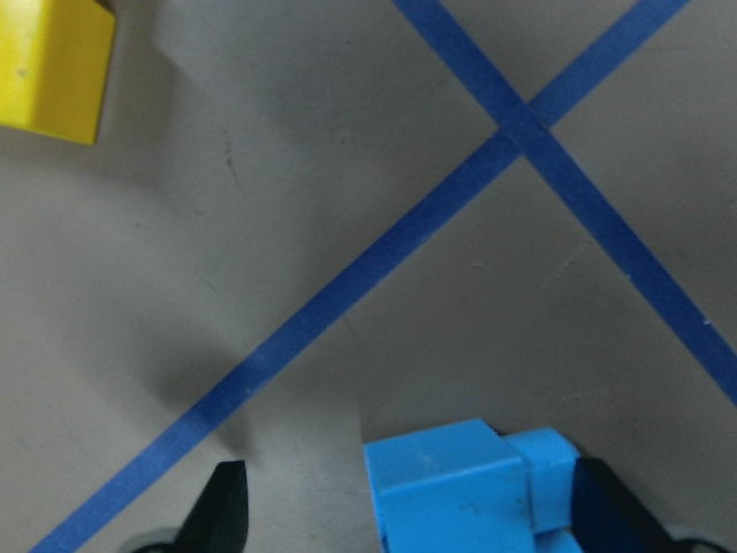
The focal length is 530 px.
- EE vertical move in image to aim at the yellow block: Up.
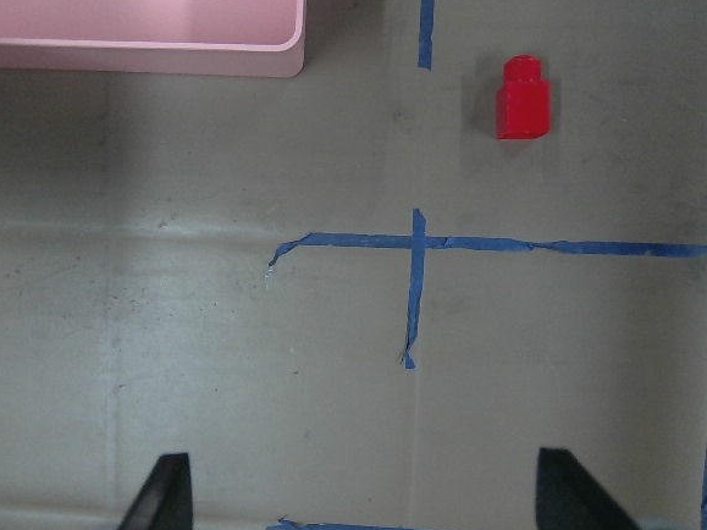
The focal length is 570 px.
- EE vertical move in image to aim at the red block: Up.
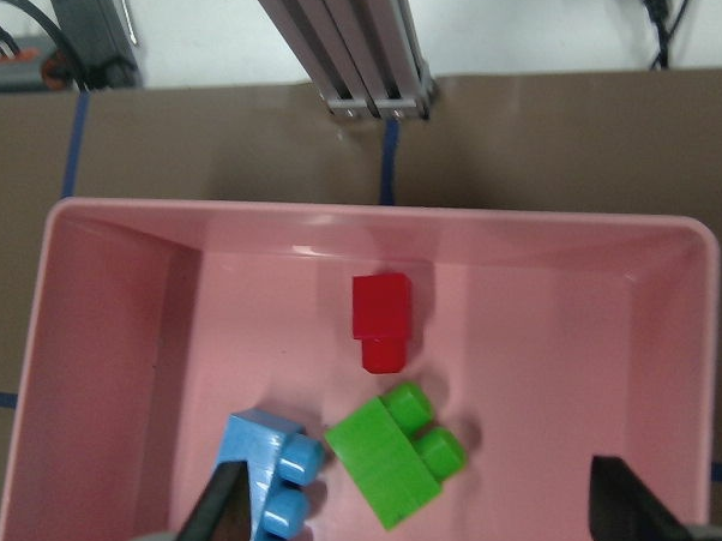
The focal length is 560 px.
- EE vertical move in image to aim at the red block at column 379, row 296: Up.
